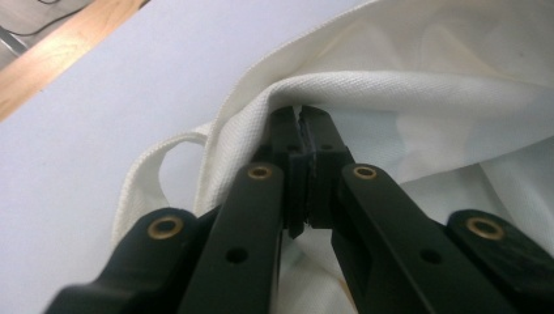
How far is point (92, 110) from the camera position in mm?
227

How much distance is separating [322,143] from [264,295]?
52mm

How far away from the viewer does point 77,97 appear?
235mm

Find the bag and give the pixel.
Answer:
[423, 84]

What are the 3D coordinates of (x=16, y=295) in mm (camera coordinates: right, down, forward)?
(-154, 81, 167)

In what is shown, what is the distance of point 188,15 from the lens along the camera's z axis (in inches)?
10.49

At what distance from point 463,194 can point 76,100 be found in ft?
0.940

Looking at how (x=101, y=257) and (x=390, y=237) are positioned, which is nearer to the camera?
(x=390, y=237)

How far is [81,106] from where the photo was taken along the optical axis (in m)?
0.230

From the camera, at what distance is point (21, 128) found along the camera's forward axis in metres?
0.226

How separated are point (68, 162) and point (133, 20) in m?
0.153

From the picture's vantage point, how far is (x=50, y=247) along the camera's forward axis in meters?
0.177

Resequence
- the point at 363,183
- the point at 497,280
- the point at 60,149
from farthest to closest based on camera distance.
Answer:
the point at 60,149 → the point at 363,183 → the point at 497,280

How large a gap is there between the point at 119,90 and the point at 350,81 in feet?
0.669

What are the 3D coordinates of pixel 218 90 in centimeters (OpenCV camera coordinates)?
(-4.5, -5.1, 22.0)

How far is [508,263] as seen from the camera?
54 mm

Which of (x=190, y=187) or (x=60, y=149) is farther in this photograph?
(x=60, y=149)

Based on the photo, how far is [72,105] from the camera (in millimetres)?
232
